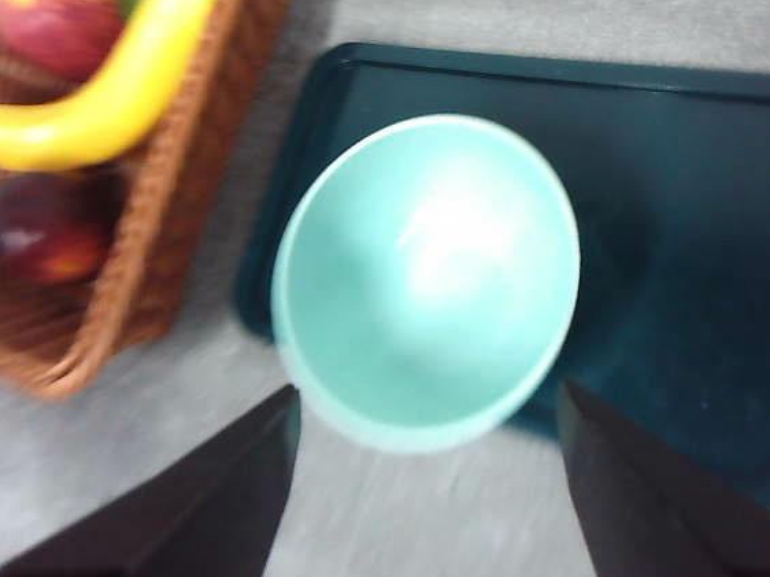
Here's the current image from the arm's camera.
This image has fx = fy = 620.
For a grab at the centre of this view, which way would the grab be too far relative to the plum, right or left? Right.
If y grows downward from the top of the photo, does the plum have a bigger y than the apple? Yes.
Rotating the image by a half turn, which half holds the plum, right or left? Right.
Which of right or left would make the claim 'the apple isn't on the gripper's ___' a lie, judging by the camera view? Left.
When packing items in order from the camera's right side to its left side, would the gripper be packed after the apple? No.
